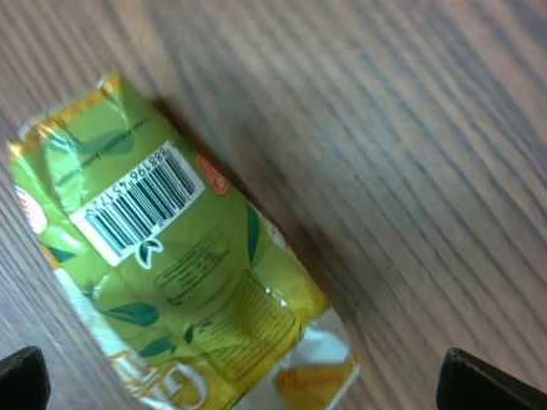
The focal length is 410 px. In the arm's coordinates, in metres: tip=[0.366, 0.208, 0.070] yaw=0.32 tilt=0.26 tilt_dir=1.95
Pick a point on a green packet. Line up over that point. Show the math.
Green packet: pixel (198, 300)
Going straight down, the gripper lands at: (242, 316)
Error right in the picture ≈ -0.014 m
Error up in the picture ≈ 0.005 m
Picture right, in the arm's axes = (cos(yaw), sin(yaw)) = (cos(0.32), sin(0.32)) = (0.949, 0.315)
Picture up, in the arm's axes = (-sin(yaw), cos(yaw)) = (-0.315, 0.949)
Move = error right · picture right + error up · picture up = -0.014 · (0.949, 0.315) + 0.005 · (-0.315, 0.949) = (-0.015, 0.000) m
Target = tip + move = (0.366, 0.208) + (-0.015, 0.000) = (0.351, 0.208) m
Length of the move = √((-0.015)² + 0.000²) = 0.015 m
Already lined up (within 0.02 m)? 0.015 < 0.02, so yes
